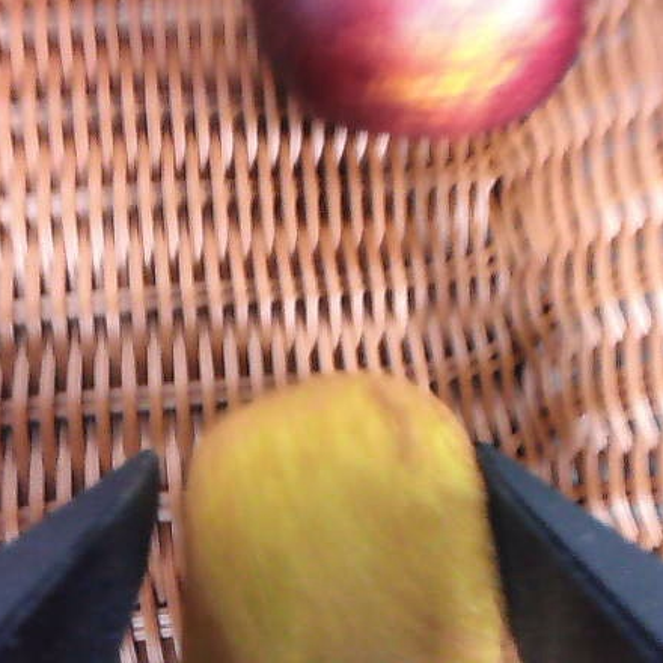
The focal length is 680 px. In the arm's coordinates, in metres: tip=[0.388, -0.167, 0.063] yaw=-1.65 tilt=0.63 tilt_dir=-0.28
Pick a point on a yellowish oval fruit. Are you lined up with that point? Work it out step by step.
Yellowish oval fruit: at (339, 535)
Spot straight below the gripper: (324, 466)
Offset right in the picture: about -0.001 m
Offset up in the picture: about -0.009 m
Picture right, in the arm's axes = (cos(yaw), sin(yaw)) = (cos(-1.65), sin(-1.65)) = (-0.079, -0.997)
Picture up, in the arm's axes = (-sin(yaw), cos(yaw)) = (0.997, -0.079)
Move = offset right * picture right + offset up * picture up = -0.001 * (-0.079, -0.997) + (-0.009) * (0.997, -0.079) = (-0.009, 0.002) m
Goal = tip + move = (0.388, -0.167) + (-0.009, 0.002) = (0.379, -0.165) m
Length of the move = sqrt((-0.009)^2 + 0.002^2) = 0.009 m
Lined up (within 0.02 m)? 0.009 < 0.02, so yes
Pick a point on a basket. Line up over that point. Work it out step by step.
Basket: at (98, 237)
Spot straight below the gripper: (324, 466)
Offset right in the picture: about -0.046 m
Offset up in the picture: about 0.051 m
Picture right, in the arm's axes = (cos(yaw), sin(yaw)) = (cos(-1.65), sin(-1.65)) = (-0.079, -0.997)
Picture up, in the arm's axes = (-sin(yaw), cos(yaw)) = (0.997, -0.079)
Move = offset right * picture right + offset up * picture up = -0.046 * (-0.079, -0.997) + 0.051 * (0.997, -0.079) = (0.054, 0.042) m
Goal = tip + move = (0.388, -0.167) + (0.054, 0.042) = (0.442, -0.125) m
Length of the move = sqrt(0.054^2 + 0.042^2) = 0.068 m
Already lined up (within 0.02 m)? 0.068 >= 0.02, so no
